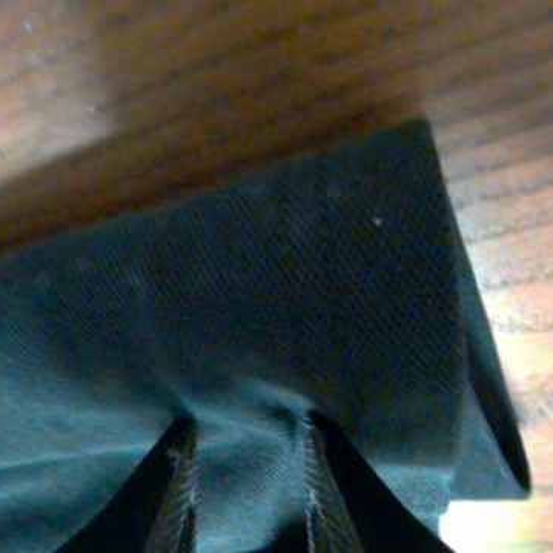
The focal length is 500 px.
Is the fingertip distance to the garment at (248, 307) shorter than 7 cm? yep
